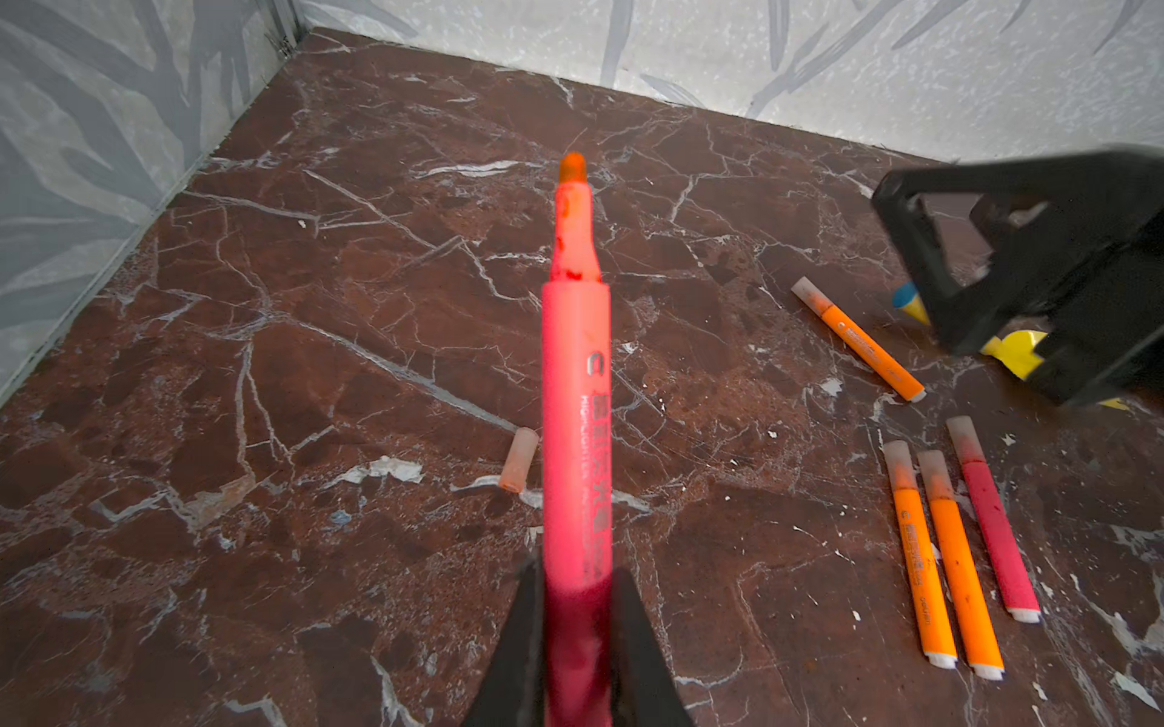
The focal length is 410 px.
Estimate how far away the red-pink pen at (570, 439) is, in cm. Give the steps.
Real size ~ 1.3 cm
Edges: (543, 440), (611, 439)
Size in pixels = sqrt((611 - 543)**2 + (440 - 439)**2) = 68 px
Distance = focal length * real size / size in pixels = 410 * 1.3 / 68 = 7.8 cm
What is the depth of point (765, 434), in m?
0.308
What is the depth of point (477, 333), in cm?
31.0
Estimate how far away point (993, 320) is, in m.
0.141
